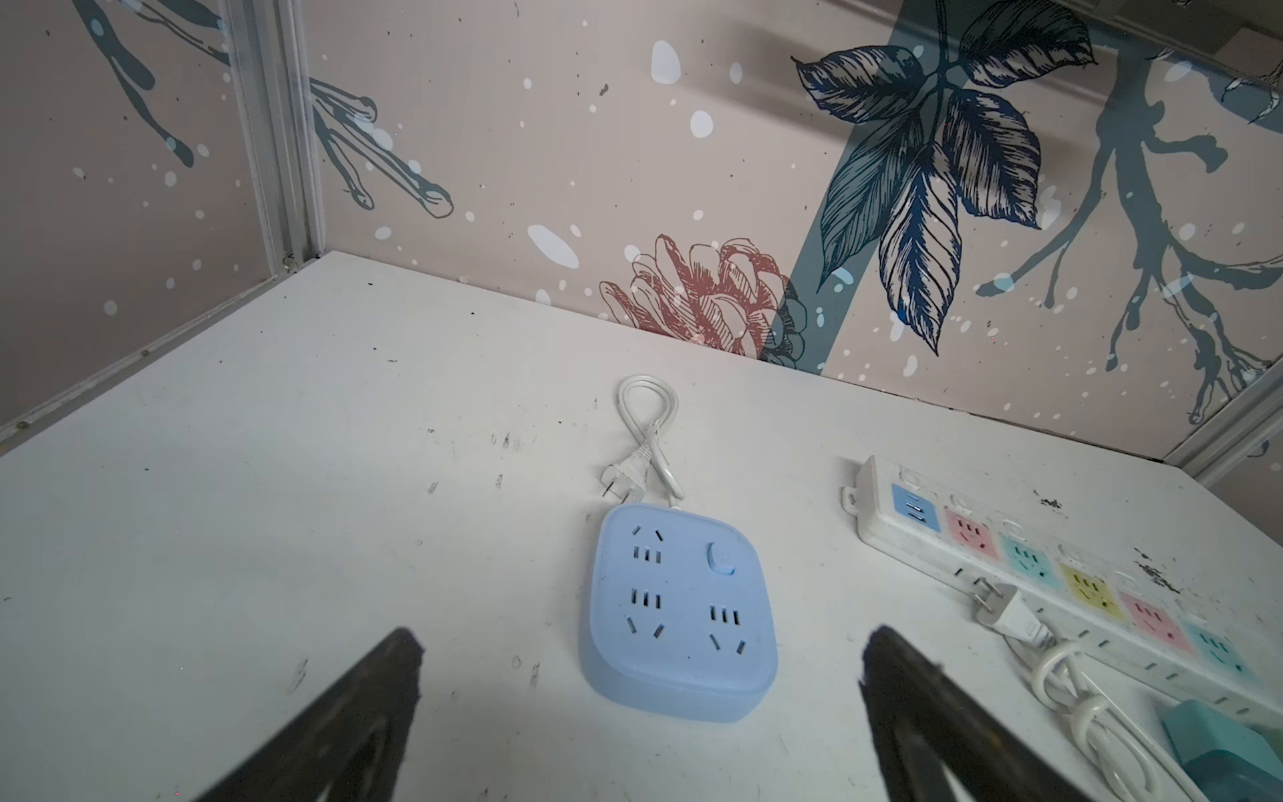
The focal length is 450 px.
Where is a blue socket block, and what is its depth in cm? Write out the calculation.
Position in the image: (677, 610)
Endpoints: (588, 597), (774, 631)
Apparent size = √((774 - 588)² + (631 - 597)²) = 189 px
Actual size ≈ 9.8 cm
Depth = focal length · actual size / apparent size = 450 · 9.8 / 189 = 23.3 cm
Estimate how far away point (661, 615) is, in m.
0.22
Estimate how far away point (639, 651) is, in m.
0.21
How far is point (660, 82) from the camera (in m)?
0.44
